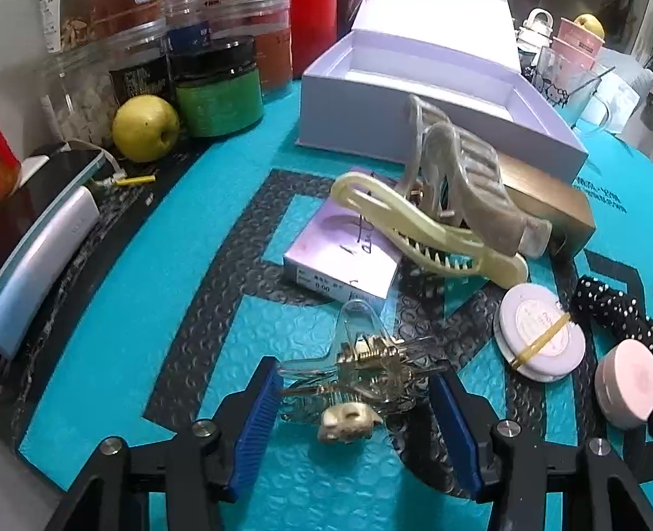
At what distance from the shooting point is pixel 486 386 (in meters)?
0.13

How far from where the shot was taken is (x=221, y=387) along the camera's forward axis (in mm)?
122

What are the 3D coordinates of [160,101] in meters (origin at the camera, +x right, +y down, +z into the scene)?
(-0.130, -0.127, 0.207)

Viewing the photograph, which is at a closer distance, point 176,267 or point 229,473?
point 229,473

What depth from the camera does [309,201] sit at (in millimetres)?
197

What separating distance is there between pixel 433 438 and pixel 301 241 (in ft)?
0.34

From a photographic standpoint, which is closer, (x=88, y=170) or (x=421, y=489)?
(x=421, y=489)

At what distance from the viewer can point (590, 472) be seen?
1.81 inches

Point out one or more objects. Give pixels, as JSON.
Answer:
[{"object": "gold wire hair clip", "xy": [362, 383]}]

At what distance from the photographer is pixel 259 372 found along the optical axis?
0.352ft

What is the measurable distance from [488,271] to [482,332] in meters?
0.03

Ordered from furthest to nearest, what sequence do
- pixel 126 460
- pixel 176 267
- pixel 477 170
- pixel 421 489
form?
pixel 176 267 > pixel 477 170 > pixel 421 489 > pixel 126 460

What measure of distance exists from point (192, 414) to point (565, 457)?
130mm

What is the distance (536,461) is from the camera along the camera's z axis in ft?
0.18

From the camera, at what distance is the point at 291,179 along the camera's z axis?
0.693ft

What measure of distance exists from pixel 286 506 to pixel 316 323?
79 millimetres

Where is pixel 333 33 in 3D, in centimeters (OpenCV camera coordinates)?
(0.2, -27.8, 32.2)

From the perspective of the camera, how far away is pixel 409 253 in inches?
5.99
